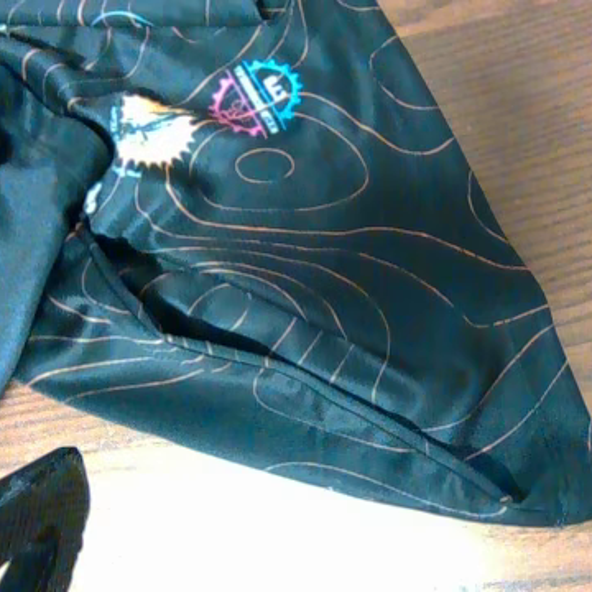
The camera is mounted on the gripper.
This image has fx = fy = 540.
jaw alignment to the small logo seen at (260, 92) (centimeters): left: 3.8, up: 5.4
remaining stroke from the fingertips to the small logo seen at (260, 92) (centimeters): 18.1
